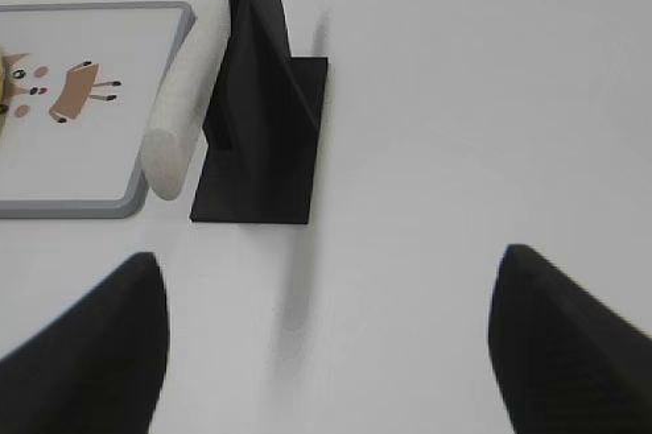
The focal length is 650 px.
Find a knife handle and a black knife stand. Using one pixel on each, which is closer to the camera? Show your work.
Knife handle: at (181, 104), depth ≈ 28.7 cm
Black knife stand: at (263, 116), depth ≈ 41.6 cm
Comparison: 28.7 < 41.6
Answer: knife handle
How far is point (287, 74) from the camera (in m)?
0.423
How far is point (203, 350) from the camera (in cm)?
37.3
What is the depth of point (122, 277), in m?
0.105
